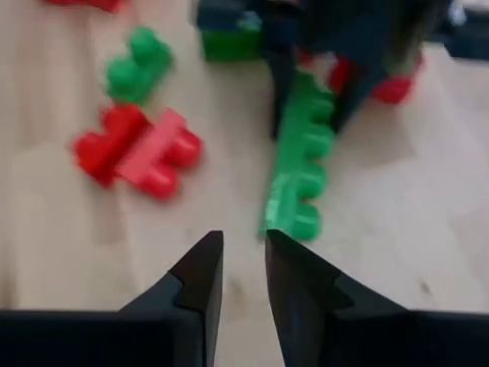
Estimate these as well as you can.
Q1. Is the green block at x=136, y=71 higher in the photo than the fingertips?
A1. Yes.

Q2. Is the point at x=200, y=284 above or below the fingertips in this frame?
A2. Below.

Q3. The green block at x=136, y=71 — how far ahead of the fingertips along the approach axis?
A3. 0.186 metres.

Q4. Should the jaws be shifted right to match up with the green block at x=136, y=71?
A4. No.

